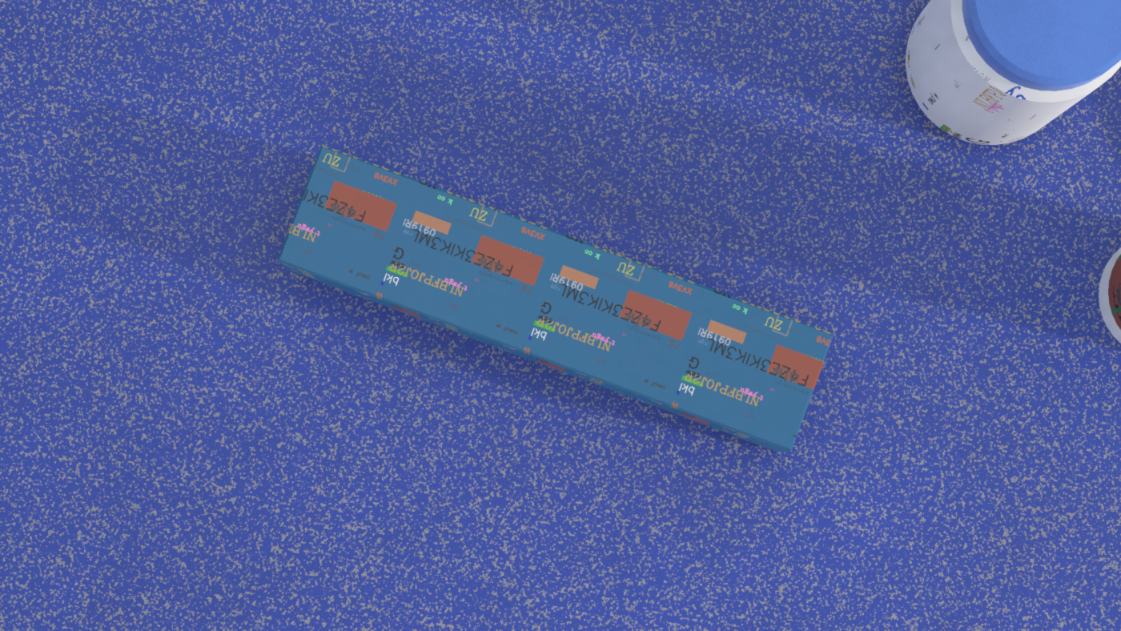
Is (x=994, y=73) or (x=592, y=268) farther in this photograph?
(x=592, y=268)

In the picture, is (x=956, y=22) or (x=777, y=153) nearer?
(x=956, y=22)

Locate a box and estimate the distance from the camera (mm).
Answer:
[555, 299], 809 mm

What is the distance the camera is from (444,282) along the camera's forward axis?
809 mm

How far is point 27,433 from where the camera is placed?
844mm

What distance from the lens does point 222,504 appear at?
84.3 cm

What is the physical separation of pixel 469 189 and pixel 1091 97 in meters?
0.235

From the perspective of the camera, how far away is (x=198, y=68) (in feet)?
2.803

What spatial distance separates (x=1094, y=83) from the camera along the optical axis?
2.462 feet

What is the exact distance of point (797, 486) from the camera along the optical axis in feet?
2.770

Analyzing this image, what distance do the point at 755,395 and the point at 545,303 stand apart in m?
0.081

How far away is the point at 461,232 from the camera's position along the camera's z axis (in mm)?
811

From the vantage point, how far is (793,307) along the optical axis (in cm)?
84.9

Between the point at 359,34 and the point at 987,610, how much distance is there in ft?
1.034

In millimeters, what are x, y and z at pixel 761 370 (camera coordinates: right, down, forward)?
(71, 19, 808)

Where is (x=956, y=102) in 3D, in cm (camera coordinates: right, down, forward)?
(13.9, -7.4, 80.1)

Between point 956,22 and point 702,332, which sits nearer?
point 956,22

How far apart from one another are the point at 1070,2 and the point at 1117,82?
0.428 ft
